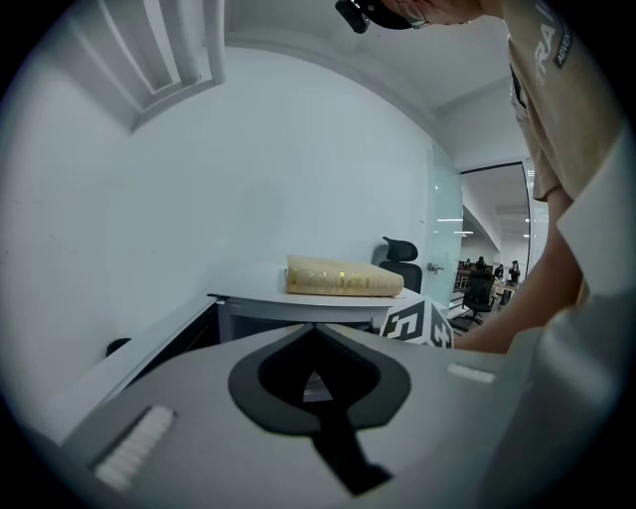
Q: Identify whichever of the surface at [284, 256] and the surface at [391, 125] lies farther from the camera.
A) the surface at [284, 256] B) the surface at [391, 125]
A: B) the surface at [391, 125]
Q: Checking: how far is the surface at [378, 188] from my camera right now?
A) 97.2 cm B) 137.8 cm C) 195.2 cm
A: A) 97.2 cm
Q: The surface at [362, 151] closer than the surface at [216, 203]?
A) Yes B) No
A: B) No
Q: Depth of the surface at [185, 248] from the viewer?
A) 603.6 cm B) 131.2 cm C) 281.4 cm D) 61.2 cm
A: D) 61.2 cm
